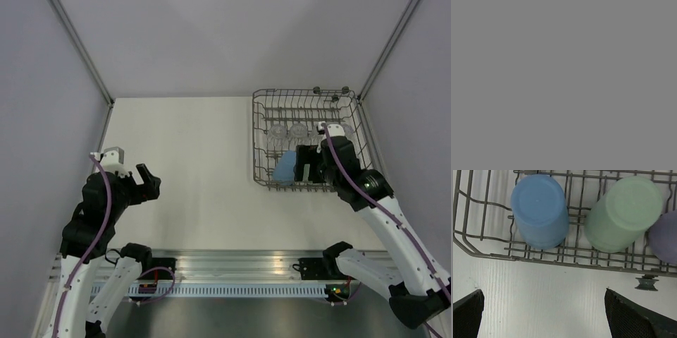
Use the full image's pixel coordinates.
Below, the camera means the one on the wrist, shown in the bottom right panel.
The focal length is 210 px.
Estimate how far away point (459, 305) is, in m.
0.111
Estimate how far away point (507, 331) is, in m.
0.380
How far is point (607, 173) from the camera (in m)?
0.360
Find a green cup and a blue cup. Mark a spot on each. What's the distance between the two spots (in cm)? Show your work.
Green cup: pixel (624, 211), depth ≈ 22.2 cm
Blue cup: pixel (538, 208), depth ≈ 22.9 cm
Difference across the image ≈ 9.1 cm
Depth difference = 22.9 - 22.2 = 0.7 cm
Total distance = √(difference across the image² + depth difference²) = √(9.1² + 0.7²) = 9.1 cm
